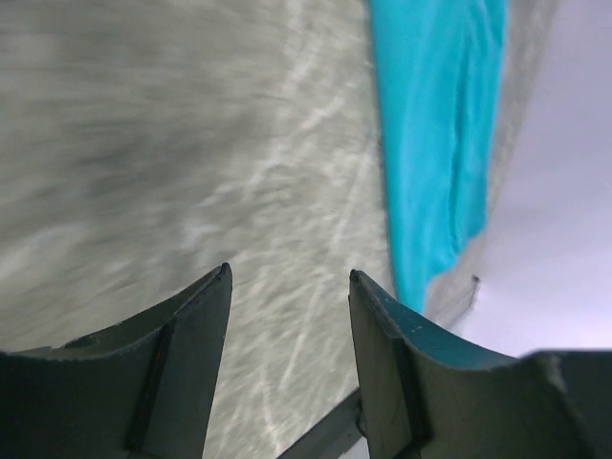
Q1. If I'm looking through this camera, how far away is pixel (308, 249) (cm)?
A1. 29.9

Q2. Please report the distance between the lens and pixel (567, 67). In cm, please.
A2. 54.3

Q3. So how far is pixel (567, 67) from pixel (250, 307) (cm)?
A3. 58.5

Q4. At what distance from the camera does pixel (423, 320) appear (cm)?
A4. 9.3

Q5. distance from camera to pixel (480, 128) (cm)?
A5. 44.4

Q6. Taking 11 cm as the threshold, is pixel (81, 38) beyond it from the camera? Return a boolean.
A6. true

